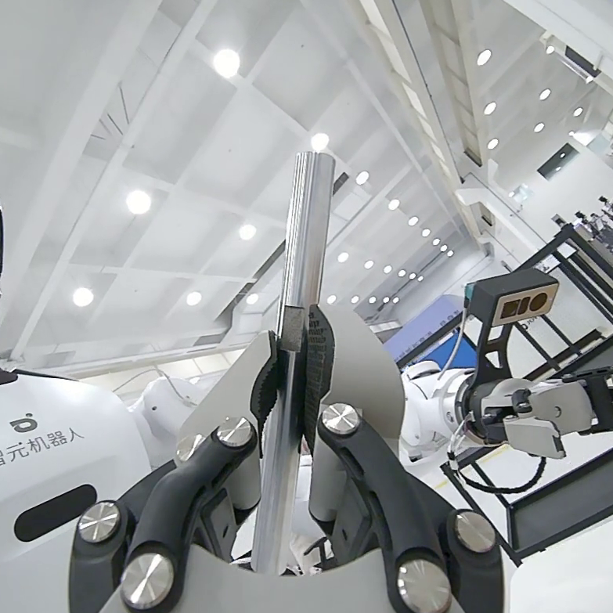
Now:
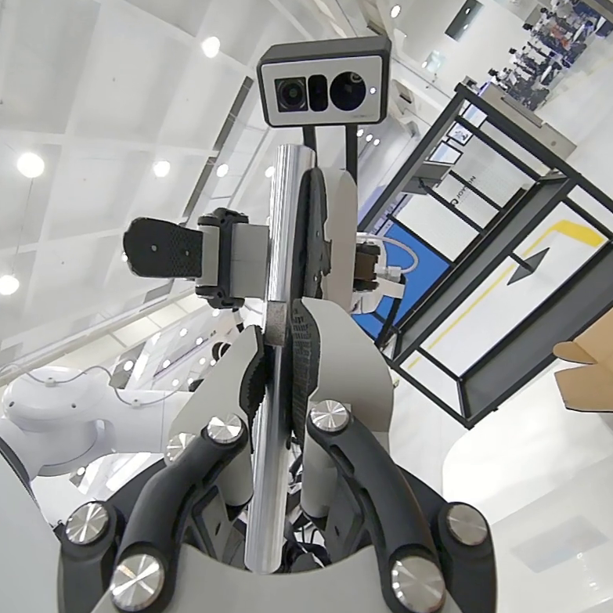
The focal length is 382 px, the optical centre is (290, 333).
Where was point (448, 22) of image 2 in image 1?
[541, 161]
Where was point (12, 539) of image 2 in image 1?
hidden
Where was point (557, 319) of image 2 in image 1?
out of view
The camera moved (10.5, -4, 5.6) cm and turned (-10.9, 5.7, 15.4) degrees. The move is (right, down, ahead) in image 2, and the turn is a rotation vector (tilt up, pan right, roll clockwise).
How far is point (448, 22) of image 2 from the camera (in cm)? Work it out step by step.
Match in image 1: (541, 161)
Lens distortion: too large to triangulate
Depth ~ 446.9 cm
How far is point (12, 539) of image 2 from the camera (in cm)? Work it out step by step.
Match in image 1: hidden, so can't triangulate
Depth ~ 32.8 cm
